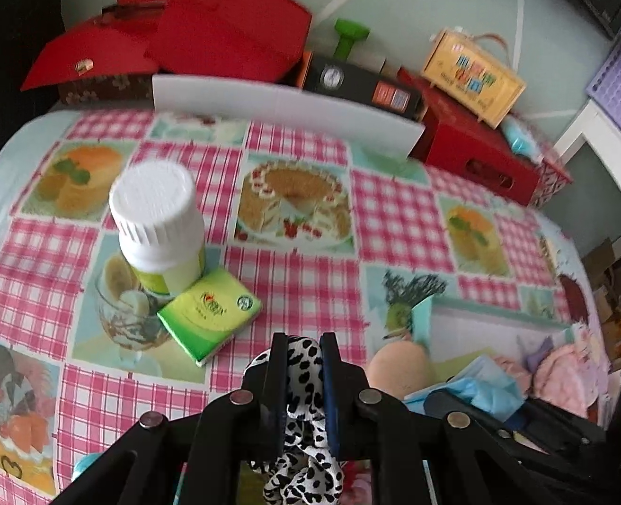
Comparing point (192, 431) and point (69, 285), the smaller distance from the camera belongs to point (192, 431).
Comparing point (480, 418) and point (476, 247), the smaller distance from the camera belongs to point (480, 418).
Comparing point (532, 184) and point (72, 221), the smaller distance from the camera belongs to point (72, 221).
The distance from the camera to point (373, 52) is 54 cm.
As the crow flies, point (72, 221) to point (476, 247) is 46 cm.
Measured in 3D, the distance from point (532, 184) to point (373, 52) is 47 cm.
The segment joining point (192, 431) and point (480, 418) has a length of 13 cm.
